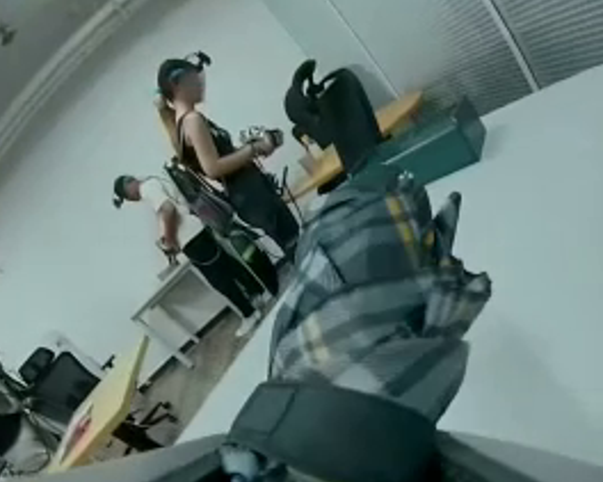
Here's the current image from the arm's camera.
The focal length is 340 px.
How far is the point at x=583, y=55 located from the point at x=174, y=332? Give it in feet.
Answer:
12.1
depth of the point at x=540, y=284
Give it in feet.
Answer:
0.8
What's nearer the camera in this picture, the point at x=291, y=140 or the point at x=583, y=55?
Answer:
point at x=583, y=55
